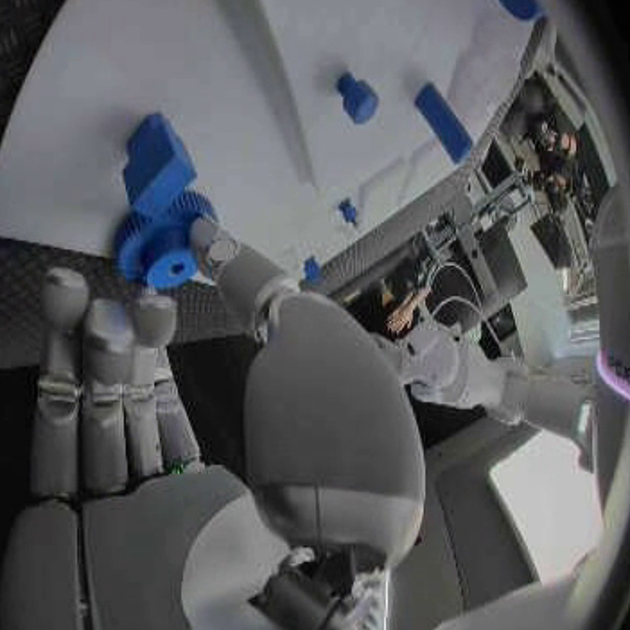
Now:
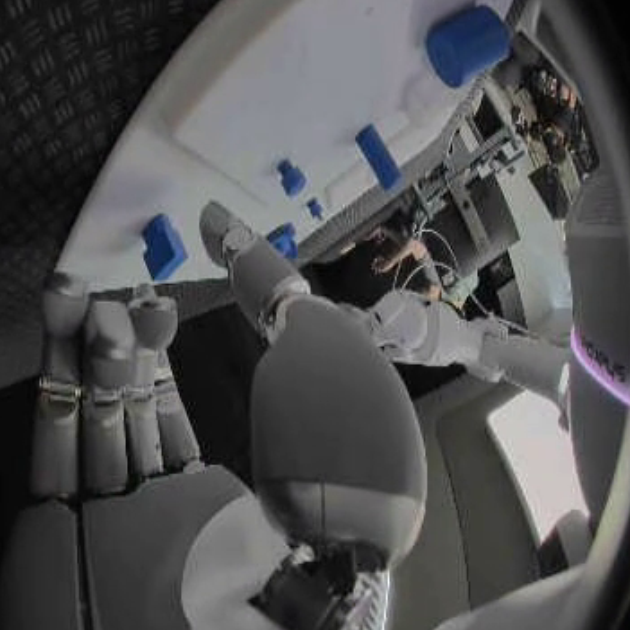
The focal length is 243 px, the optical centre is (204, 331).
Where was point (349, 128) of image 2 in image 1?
[413, 75]
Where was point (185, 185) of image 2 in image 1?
[215, 72]
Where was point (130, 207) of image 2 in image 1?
[128, 72]
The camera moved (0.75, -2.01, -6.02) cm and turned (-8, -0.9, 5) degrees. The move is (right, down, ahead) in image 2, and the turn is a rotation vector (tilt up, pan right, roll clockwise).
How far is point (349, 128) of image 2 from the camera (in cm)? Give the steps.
Same point in image 1: (413, 75)
Lens distortion: too large to triangulate
Depth by eye ≈ 10.9 cm
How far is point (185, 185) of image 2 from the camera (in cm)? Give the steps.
Same point in image 1: (215, 72)
Lens distortion: too large to triangulate
Depth by eye ≈ 11.5 cm
